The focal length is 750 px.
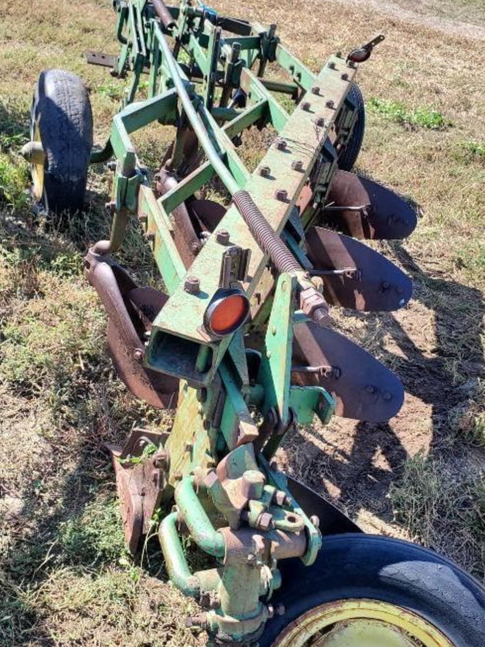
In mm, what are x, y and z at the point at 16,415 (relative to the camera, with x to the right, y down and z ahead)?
(-1046, 424, 3428)

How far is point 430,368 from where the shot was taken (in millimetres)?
4440

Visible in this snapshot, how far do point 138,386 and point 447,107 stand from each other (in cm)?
739

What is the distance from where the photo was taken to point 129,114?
372cm

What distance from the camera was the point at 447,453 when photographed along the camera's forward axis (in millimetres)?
3760

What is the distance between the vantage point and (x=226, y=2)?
11810 mm

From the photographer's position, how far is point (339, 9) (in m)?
13.0

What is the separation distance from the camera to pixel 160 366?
2.21 m

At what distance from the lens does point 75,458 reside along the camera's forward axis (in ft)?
10.7

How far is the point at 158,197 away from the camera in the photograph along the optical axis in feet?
11.1

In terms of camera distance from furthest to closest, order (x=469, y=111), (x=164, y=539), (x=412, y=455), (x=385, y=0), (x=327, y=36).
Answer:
(x=385, y=0)
(x=327, y=36)
(x=469, y=111)
(x=412, y=455)
(x=164, y=539)

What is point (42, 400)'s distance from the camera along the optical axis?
3516mm

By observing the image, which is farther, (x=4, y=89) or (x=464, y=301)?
(x=4, y=89)

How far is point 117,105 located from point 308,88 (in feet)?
9.46

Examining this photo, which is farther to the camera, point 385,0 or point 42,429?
point 385,0

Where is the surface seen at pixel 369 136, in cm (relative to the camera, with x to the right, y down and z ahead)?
(128, -187, 758)

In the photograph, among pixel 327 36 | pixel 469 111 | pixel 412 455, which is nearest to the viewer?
pixel 412 455

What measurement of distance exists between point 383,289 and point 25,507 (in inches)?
87.6

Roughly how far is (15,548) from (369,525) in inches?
58.9

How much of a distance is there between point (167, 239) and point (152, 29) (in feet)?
8.30

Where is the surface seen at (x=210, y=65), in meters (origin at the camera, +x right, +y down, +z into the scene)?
(-0.19, -1.52, 4.45)

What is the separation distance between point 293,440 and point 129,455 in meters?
0.91
